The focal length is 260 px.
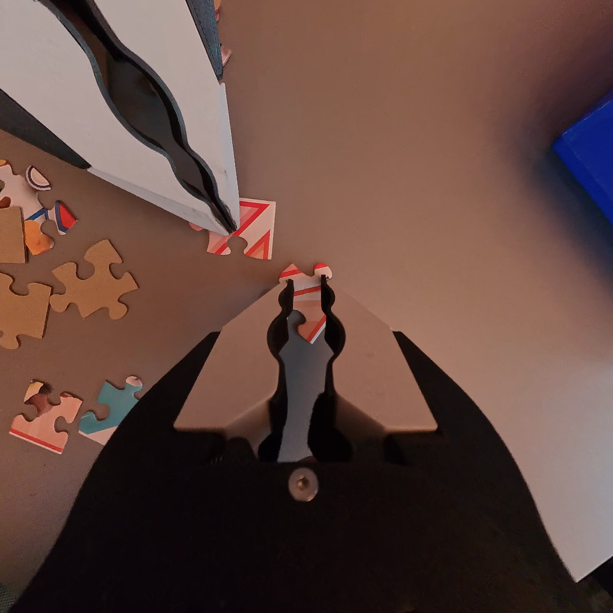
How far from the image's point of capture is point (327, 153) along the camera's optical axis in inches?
5.85

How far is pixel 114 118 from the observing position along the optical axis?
0.285ft

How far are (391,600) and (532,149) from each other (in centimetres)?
21.1

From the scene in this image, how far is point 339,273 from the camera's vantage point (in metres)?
0.156

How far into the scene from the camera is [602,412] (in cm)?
16.6

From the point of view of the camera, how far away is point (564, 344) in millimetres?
162

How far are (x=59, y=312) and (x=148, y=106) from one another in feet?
0.431

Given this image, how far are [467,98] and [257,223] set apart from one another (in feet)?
0.457

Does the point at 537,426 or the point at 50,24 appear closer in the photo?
the point at 50,24

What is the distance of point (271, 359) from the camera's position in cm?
8.2

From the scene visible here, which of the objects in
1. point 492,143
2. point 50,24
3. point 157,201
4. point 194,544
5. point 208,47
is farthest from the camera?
point 492,143

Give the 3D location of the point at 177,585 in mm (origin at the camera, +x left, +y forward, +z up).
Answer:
(19, 38, -41)

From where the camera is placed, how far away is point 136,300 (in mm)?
156

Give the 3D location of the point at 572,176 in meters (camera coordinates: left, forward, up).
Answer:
(-0.156, 0.151, 0.076)

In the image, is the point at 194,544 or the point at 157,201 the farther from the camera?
the point at 157,201

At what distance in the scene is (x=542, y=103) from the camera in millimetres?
147

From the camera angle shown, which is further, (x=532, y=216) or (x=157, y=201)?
(x=532, y=216)

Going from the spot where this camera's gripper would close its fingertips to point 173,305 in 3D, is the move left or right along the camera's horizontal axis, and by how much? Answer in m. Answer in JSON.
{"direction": "left", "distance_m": 0.082}

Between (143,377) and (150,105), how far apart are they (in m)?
0.159

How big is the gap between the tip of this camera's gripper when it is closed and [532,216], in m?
0.139

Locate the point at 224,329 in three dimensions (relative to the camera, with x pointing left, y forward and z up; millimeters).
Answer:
(30, 95, -8)

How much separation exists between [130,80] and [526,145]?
22.8cm

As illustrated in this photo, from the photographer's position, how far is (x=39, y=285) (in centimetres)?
15.3

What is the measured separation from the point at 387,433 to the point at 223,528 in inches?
1.55

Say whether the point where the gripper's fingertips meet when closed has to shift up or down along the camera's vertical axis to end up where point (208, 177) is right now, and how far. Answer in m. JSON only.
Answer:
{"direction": "up", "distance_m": 0.044}

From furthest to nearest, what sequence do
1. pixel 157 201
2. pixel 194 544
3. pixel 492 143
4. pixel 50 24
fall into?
pixel 492 143 → pixel 157 201 → pixel 50 24 → pixel 194 544

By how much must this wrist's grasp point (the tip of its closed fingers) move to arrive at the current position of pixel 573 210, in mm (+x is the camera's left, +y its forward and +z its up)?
(-158, 0, 42)
